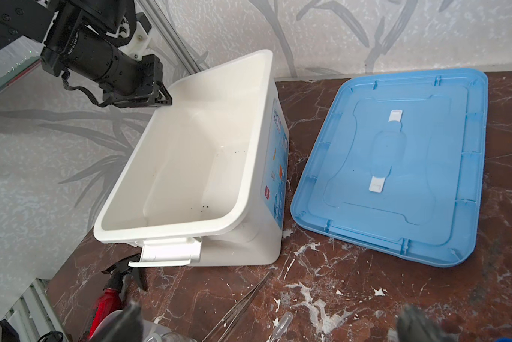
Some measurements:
Which side of the blue lid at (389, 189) would you tap to send it toward the middle of the picture, left or right?
right

If the image is covered over from the bottom upward, is the plastic pipette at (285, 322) hidden before the blue lid?
yes

Should a rope on the blue lid be pulled rightwards to centre it in the frame?
no

Would the blue lid have a bigger row number than the plastic pipette in an image array where row 0 is the top?
no

